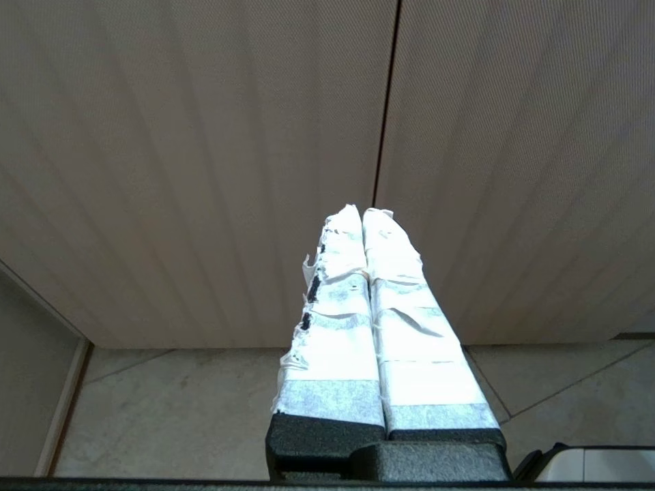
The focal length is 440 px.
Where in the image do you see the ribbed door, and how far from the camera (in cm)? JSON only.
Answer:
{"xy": [194, 170], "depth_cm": 39.0}

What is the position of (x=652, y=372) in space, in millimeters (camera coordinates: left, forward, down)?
(-567, 762, 222)

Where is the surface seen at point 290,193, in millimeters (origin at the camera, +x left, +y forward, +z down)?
(34, 417, -49)

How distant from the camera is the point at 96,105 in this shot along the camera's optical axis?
33.4cm

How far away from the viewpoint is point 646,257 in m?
0.526

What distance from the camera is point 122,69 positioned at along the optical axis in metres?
0.310

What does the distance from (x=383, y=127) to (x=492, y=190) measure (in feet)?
0.445

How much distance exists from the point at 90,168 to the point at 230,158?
12.6cm

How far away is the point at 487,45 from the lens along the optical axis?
0.977ft

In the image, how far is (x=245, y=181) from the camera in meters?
0.402

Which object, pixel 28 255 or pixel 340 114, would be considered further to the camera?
pixel 28 255

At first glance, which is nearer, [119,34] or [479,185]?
[119,34]

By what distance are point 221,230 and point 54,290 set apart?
277mm

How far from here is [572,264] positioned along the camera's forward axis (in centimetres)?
53.4

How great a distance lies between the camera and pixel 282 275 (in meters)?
0.541

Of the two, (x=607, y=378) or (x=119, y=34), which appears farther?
(x=607, y=378)

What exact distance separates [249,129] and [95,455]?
0.619m

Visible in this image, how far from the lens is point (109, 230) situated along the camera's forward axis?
463 millimetres
